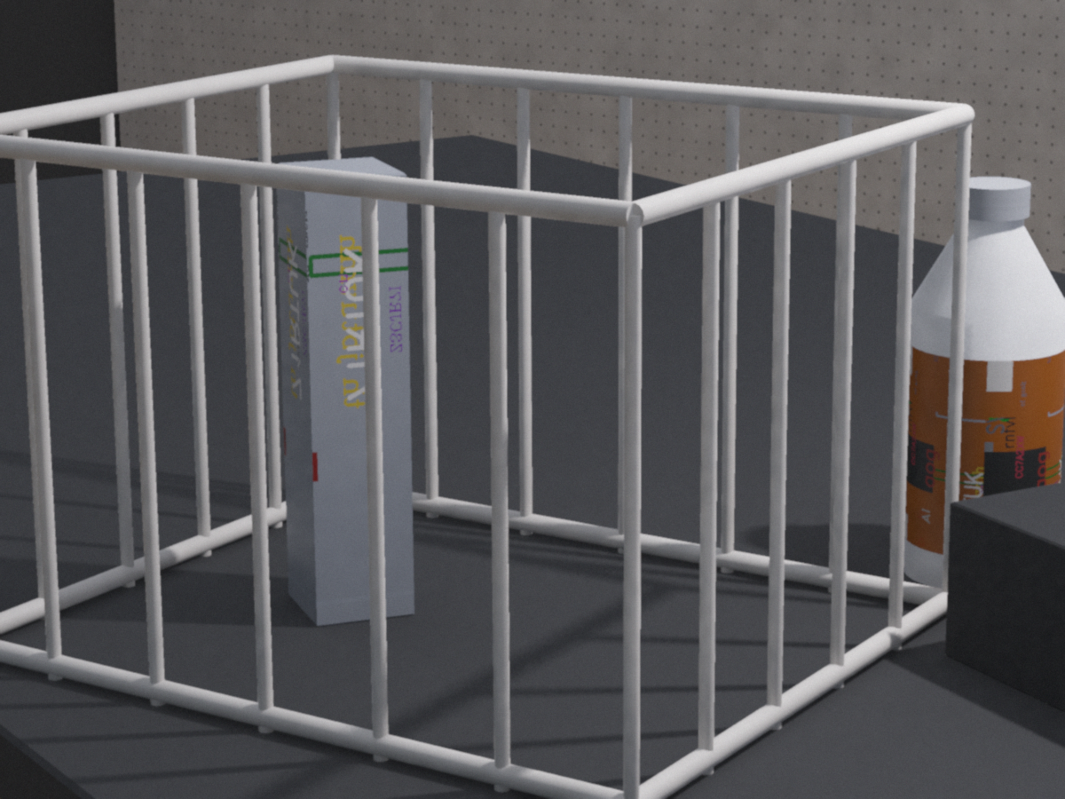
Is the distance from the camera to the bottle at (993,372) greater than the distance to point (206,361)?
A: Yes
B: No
B

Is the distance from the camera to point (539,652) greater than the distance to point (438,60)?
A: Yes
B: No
B

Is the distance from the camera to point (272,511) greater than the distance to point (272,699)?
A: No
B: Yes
B

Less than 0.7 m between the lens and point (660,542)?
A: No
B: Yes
A

